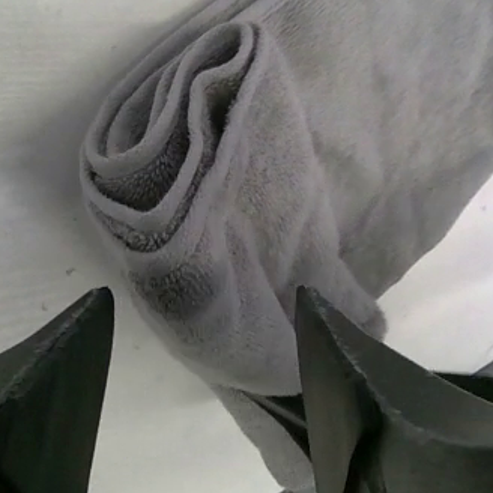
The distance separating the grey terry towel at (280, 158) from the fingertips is 7.5 cm.
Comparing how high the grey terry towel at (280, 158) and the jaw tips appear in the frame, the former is higher.
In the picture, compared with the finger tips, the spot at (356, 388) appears lower.
